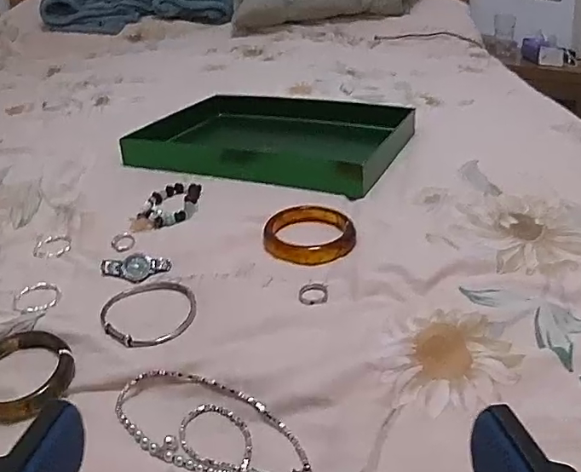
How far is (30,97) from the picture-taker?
3.298 ft

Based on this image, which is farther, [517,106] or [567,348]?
[517,106]

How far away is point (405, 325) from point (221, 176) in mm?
290

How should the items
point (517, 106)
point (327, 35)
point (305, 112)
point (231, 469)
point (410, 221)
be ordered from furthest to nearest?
point (327, 35) > point (517, 106) > point (305, 112) > point (410, 221) > point (231, 469)

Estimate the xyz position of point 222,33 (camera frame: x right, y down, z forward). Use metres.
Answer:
(-0.202, -0.614, 1.504)

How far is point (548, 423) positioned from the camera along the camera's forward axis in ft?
0.81

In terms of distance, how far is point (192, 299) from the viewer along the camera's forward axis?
0.37 m

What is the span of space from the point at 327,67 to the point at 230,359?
2.742ft

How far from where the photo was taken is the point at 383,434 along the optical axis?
255mm

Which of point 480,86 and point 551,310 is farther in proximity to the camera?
point 480,86

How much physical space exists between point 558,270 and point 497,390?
14.4 cm

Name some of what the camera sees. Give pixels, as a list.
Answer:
- pearl necklace (210, 429)
- green tray (266, 143)

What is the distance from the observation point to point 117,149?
0.65 metres

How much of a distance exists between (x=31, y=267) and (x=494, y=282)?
14.64 inches

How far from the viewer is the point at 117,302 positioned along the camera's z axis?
1.208 feet

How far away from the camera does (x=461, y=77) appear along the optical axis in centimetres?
96.6

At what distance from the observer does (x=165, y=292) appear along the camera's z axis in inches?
14.76

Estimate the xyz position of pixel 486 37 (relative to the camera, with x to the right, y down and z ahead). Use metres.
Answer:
(0.724, -0.738, 1.750)
